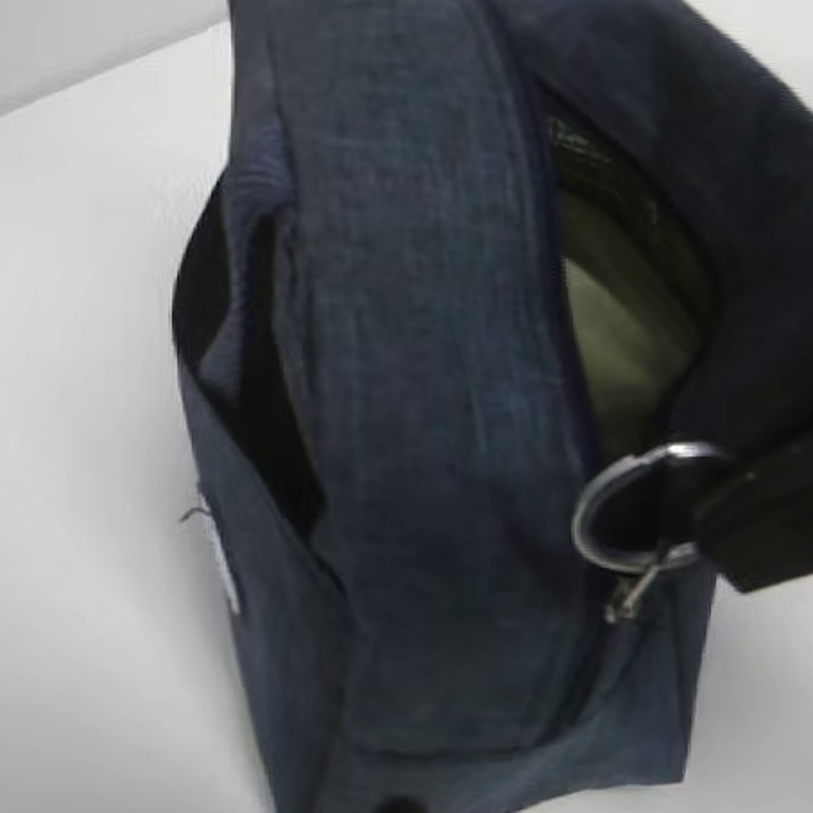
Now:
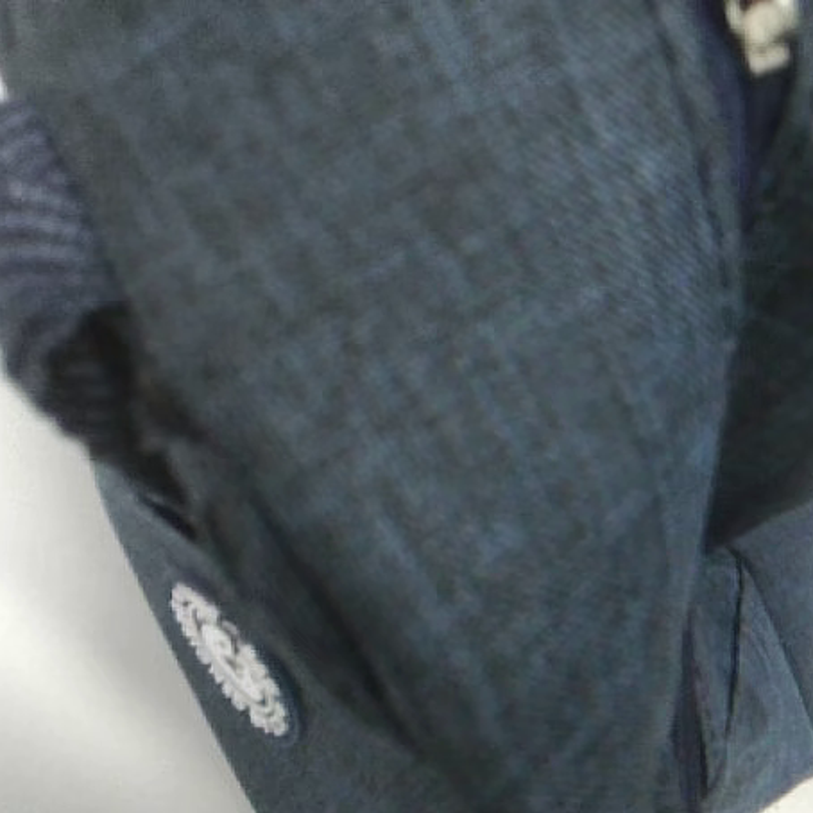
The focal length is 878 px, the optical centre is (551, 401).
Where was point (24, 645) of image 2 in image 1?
[159, 609]
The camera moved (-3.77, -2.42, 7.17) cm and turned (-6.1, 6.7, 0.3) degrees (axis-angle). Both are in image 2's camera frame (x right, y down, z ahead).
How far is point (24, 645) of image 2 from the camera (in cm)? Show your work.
Same point in image 1: (159, 609)
Lens distortion: small
With the camera's turn undone = (159, 609) rotated by (6.1, -6.7, -0.3) degrees = (39, 524)
Disparity in y = 524 − 645 = -121 px
Pixels from centre = 524 − 401 = 123 px
Depth = (focal length × move down − pixels from centre × move ahead) ÷ disparity = (878 × (-2.42) − 123 × 7.17) ÷ (-121) = (-2124.76 − 881.91) ÷ (-121) = -3006.67 ÷ (-121) = 24.8 cm
